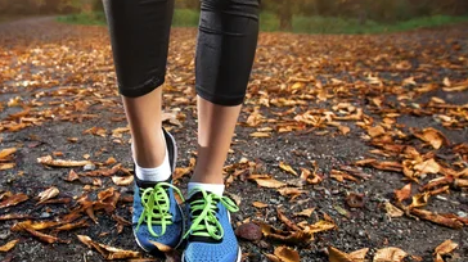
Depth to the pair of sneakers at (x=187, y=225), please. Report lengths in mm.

The pair of sneakers at (x=187, y=225) sits about 797mm away.

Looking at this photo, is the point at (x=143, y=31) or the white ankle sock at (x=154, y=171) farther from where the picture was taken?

The white ankle sock at (x=154, y=171), by depth.

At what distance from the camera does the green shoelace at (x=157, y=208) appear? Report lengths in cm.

79cm.

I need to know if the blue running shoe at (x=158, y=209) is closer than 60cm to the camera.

No.

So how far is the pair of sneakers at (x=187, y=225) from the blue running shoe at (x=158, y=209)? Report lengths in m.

0.06m or so.

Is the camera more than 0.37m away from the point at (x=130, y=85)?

Yes.

